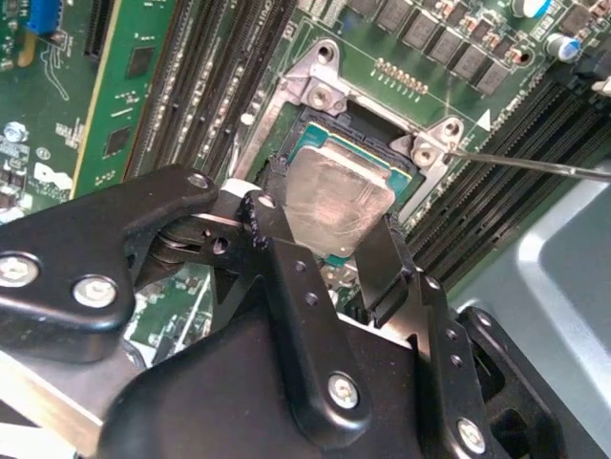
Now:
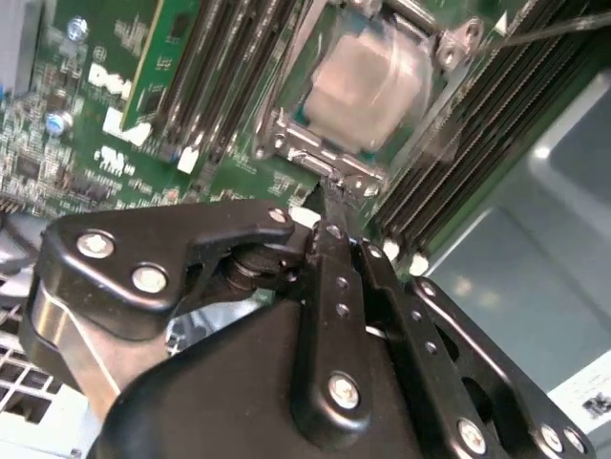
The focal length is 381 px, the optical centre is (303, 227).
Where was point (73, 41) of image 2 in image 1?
[13, 143]
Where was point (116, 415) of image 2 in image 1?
on the gripper
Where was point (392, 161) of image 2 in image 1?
hidden
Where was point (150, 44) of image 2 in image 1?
[80, 174]
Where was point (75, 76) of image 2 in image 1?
[20, 174]
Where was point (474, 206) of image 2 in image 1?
[457, 292]
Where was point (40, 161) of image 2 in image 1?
out of view
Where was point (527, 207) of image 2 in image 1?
[512, 310]
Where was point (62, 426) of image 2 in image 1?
out of view
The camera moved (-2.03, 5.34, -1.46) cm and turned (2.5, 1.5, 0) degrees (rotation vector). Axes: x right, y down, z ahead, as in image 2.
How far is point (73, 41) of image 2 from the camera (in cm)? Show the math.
Same point in image 1: (13, 143)
Lens distortion: small
Without the rotation = (13, 143) rotated by (-2.5, -1.5, 0) degrees = (0, 159)
Disparity in y = 159 - 41 = 118 px
Pixels from centre = 159 - 227 = -68 px
Depth = (focal length × move down - pixels from centre × move ahead) / disparity = (381 × 5.34 - (-68) × (-1.46)) / 118 = (2034.54 - 99.28) / 118 = 1935.26 / 118 = 16.4 cm
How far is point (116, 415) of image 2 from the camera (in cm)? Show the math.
Same point in image 1: it moves with the camera, so can't triangulate
Depth by eye ≈ 5.2 cm
